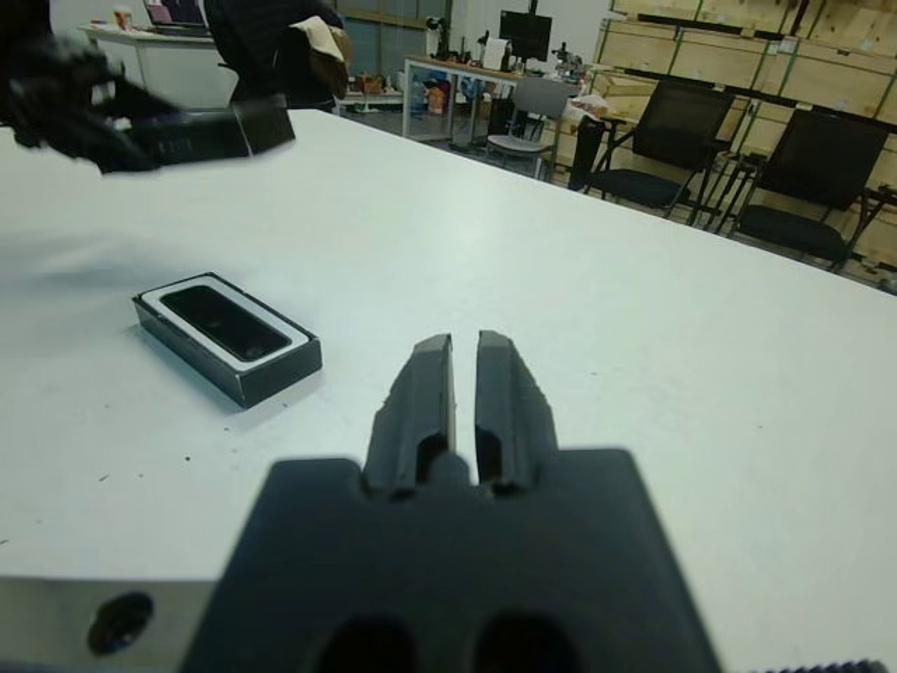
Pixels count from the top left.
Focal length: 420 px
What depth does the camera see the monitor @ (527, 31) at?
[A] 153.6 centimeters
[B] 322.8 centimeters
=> [B]
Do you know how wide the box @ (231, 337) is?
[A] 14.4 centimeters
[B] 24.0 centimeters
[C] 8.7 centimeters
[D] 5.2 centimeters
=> [D]
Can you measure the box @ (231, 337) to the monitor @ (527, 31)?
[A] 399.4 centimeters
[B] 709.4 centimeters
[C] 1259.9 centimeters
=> [A]
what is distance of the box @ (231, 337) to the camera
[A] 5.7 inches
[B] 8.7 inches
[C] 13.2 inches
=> [B]
